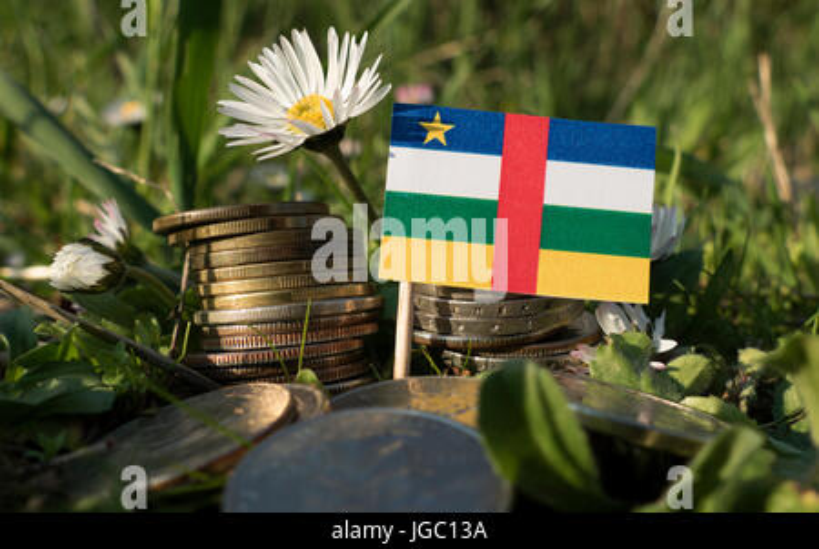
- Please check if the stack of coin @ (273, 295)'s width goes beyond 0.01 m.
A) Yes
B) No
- A
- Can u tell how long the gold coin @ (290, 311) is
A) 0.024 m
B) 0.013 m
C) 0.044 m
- A
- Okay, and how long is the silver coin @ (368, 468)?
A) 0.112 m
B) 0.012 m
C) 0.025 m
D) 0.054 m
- C
